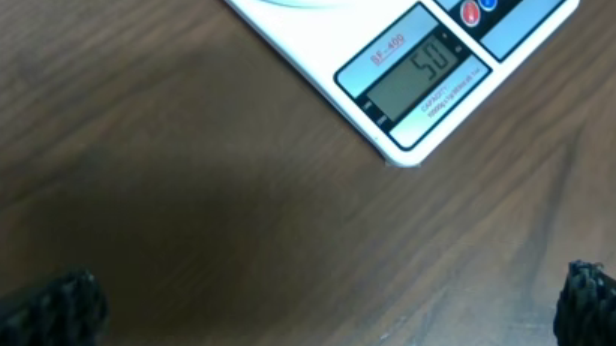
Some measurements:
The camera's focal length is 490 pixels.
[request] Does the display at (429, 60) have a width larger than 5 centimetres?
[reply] No
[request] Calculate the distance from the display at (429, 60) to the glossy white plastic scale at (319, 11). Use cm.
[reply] 6.4 centimetres
